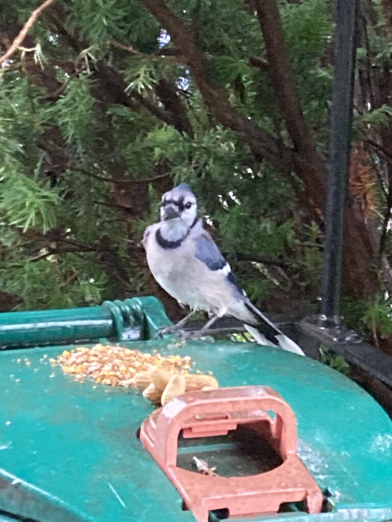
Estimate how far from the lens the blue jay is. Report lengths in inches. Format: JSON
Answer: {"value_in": 42.5}
